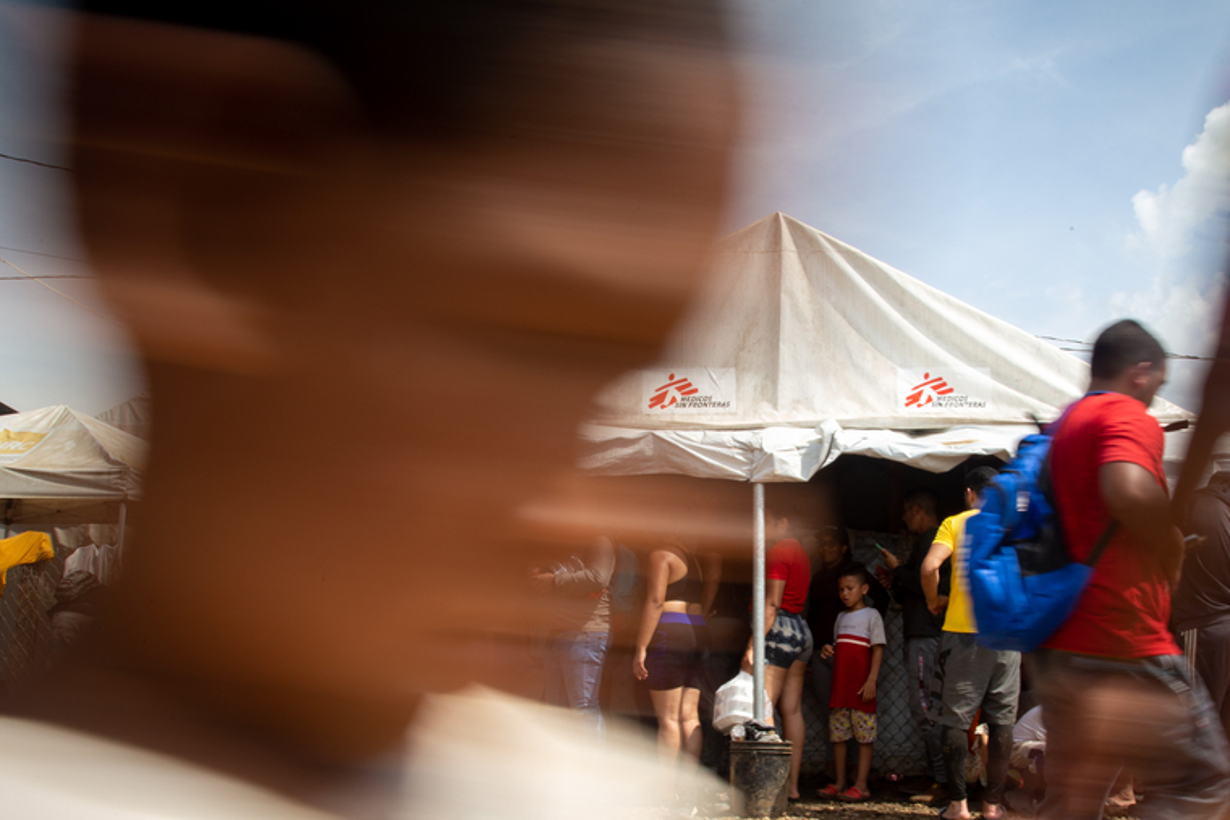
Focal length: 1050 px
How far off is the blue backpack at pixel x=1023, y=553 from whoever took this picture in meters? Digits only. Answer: 2.76
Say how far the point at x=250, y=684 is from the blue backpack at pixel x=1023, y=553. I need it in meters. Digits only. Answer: 1.98
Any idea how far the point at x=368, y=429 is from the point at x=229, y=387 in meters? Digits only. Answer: 0.19
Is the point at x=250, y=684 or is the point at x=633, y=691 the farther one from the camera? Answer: point at x=633, y=691
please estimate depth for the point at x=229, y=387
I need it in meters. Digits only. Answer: 1.28
